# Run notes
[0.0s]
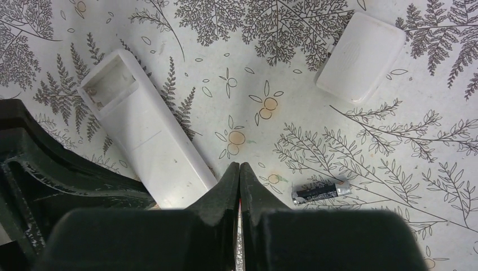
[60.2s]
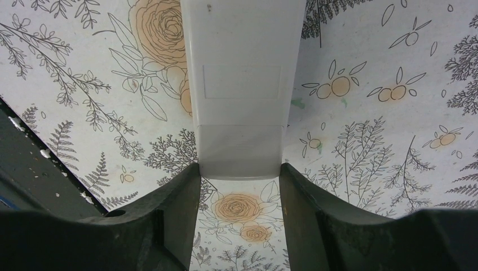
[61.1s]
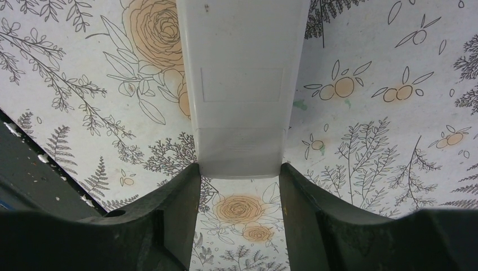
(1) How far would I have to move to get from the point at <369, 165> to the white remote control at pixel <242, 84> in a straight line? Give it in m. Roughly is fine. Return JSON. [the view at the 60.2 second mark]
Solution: {"result_m": 0.12}
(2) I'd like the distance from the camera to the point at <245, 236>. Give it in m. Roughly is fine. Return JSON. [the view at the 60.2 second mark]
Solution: {"result_m": 0.23}
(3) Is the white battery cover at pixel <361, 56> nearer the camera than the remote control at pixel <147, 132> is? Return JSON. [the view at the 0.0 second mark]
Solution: {"result": true}
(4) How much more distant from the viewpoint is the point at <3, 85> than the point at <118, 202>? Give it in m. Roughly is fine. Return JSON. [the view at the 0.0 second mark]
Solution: {"result_m": 0.04}
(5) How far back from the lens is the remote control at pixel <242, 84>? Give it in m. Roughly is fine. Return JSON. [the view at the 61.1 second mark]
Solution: {"result_m": 0.11}
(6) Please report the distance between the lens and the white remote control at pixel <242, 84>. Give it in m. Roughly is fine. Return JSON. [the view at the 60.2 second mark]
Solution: {"result_m": 0.12}
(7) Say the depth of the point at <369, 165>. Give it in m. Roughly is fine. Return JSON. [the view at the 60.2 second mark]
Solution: {"result_m": 0.18}
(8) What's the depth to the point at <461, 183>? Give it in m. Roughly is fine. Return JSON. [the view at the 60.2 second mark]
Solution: {"result_m": 0.20}
